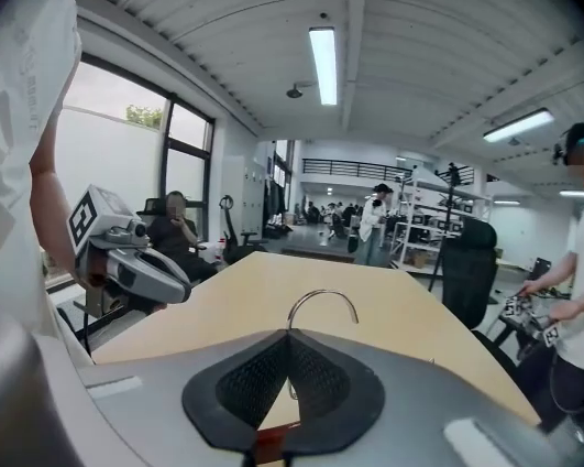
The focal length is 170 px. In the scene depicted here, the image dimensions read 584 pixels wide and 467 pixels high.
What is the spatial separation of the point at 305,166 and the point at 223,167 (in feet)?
9.45

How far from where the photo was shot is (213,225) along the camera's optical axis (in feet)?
9.38

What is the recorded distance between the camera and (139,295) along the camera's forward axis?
0.15 meters

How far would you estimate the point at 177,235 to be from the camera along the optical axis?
146.2 centimetres

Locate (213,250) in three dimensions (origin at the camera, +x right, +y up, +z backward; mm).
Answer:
(-1253, -261, -2483)

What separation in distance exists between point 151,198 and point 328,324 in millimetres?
1998

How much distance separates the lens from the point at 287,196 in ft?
15.96

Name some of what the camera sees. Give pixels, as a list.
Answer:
- metal hook (316, 292)

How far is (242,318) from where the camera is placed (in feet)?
1.39

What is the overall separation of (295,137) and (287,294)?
3816 millimetres

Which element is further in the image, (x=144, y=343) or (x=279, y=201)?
(x=279, y=201)

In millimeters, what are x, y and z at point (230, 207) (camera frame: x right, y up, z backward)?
(-726, 314, -1884)

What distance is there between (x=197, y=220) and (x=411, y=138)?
187.32 inches

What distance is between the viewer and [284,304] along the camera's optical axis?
523 mm

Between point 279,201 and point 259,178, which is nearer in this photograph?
point 259,178

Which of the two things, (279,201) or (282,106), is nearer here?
(282,106)

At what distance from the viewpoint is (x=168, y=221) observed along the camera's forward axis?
144.6 centimetres

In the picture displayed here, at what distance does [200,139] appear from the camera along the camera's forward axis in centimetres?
250.6
